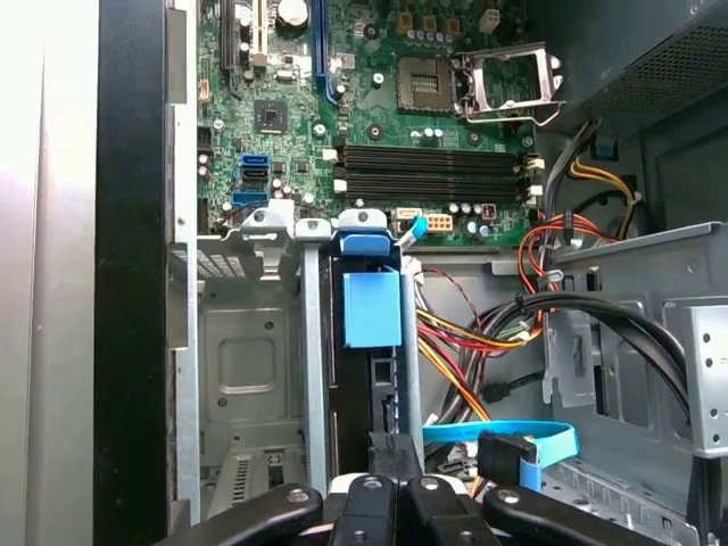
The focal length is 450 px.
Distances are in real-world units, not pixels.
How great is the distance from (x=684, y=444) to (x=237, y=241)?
23.1 cm

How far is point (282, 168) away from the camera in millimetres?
296

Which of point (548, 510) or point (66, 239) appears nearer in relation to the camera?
point (548, 510)

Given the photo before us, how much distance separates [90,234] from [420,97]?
0.241 meters

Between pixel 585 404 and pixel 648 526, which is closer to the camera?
pixel 648 526

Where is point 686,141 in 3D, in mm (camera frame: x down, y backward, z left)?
(-102, -329, -239)

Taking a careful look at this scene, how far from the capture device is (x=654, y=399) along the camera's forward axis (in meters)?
0.237

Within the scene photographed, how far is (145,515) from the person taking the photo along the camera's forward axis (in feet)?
0.401

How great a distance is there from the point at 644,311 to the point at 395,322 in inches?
6.46

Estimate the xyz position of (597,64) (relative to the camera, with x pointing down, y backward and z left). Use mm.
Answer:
(-138, -285, -150)

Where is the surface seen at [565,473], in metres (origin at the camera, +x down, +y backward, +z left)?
(0.114, -0.261, -0.118)

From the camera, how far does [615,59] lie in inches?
10.63

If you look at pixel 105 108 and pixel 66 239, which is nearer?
pixel 105 108

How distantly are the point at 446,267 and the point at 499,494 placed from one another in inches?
9.13

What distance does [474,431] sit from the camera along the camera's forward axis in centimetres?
20.3

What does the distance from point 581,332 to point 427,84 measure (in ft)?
0.660

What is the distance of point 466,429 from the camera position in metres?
0.204

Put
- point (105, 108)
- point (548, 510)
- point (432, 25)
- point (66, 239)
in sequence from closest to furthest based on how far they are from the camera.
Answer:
point (548, 510), point (105, 108), point (66, 239), point (432, 25)

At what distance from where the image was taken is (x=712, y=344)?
0.181 metres

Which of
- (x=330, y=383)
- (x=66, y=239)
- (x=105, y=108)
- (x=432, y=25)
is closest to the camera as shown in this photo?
(x=105, y=108)

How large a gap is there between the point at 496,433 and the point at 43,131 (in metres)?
0.322

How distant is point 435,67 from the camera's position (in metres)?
0.324

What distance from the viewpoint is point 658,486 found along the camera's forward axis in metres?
0.237
